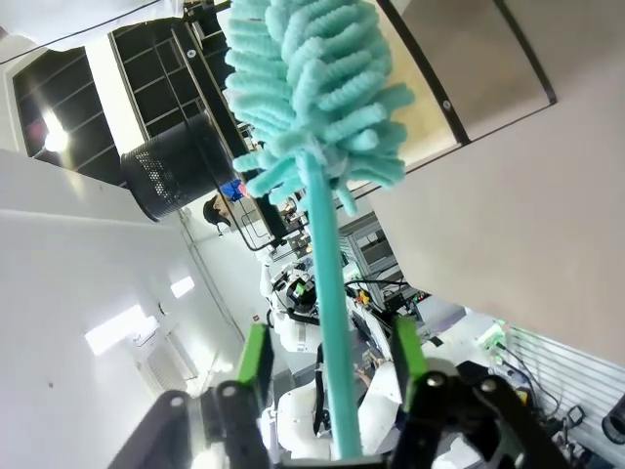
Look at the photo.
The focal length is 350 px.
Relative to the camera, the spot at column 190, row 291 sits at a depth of 15.8 ft.
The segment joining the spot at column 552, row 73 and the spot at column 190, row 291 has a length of 16.5 ft.
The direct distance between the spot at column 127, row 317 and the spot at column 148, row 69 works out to 15.0 ft.
